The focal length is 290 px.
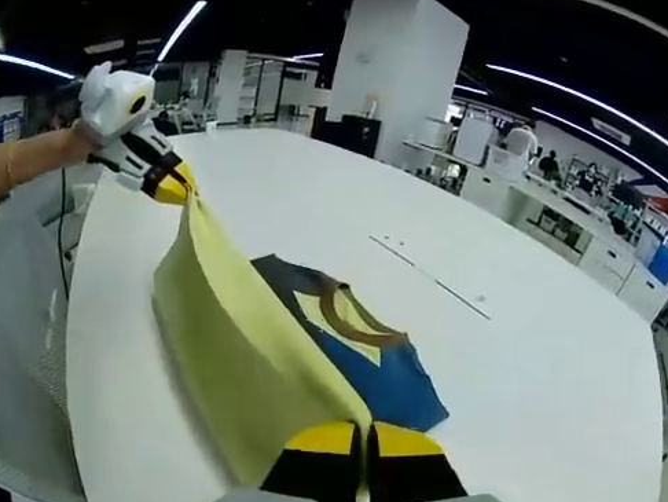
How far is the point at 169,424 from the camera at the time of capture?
200mm

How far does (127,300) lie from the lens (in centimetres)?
32.3

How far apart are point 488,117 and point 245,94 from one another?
17.398 ft

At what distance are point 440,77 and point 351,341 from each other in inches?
133.11

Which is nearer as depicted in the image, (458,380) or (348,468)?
(348,468)

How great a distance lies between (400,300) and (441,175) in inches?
114.91

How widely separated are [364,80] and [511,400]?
3168 millimetres

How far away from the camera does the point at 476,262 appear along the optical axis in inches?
22.72

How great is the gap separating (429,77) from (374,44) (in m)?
0.690

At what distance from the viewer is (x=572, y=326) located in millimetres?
423

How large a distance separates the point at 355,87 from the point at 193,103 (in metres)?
3.854

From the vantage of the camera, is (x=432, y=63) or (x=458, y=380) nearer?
(x=458, y=380)

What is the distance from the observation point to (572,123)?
4.272m

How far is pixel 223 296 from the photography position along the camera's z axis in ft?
0.566

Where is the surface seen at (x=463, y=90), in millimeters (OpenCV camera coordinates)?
(2746, -3706, 5295)

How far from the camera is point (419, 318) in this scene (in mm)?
387

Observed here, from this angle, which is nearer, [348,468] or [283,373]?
[348,468]

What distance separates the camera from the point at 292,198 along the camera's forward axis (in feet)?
2.335

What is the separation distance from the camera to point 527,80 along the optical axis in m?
3.963

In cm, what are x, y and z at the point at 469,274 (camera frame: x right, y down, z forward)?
(26.4, 4.1, 52.2)

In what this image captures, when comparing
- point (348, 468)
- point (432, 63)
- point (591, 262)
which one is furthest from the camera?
point (432, 63)

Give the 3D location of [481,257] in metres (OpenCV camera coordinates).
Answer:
(0.336, 0.009, 0.602)

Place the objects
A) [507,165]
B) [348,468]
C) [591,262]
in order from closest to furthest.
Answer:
[348,468]
[591,262]
[507,165]
